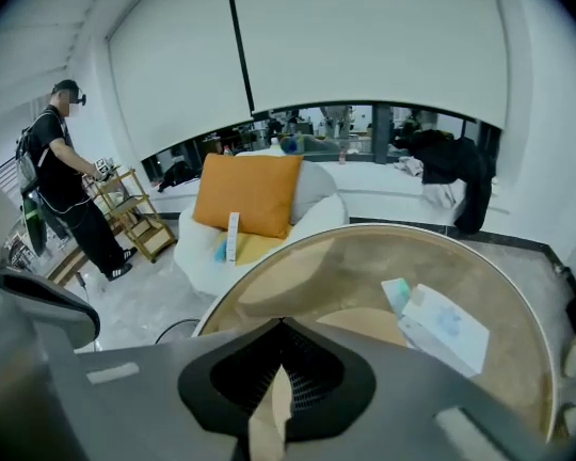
Between the orange cushion near x=245, y=195 and the small green packet near x=395, y=292, the one lying at greater depth is the orange cushion.
The depth of pixel x=357, y=206 is 0.934 metres.
The extra depth of pixel x=278, y=111 over pixel x=395, y=172 is 0.268 metres.
Of the pair pixel x=283, y=96 and pixel x=321, y=162, the one farther out is pixel x=321, y=162.
Straight-line distance, the orange cushion near x=245, y=195 to the small green packet near x=395, y=292: 0.639 metres.
Comparing pixel x=313, y=242 with pixel x=320, y=209, the object at greater depth is pixel x=320, y=209.
The distance of pixel x=313, y=242 from pixel x=283, y=96 is about 1.005 metres.
